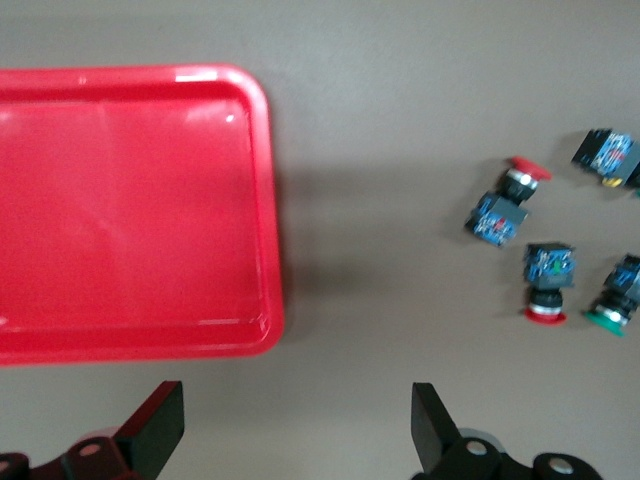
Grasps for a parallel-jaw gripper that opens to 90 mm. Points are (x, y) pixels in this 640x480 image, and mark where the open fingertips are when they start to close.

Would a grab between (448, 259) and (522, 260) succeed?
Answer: No

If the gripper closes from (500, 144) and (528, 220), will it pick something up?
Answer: Yes

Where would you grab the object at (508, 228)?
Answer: [[478, 241], [531, 159]]

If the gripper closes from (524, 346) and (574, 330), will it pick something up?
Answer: No

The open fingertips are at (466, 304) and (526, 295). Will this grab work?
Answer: No

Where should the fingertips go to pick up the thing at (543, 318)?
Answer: [[505, 280], [579, 279]]

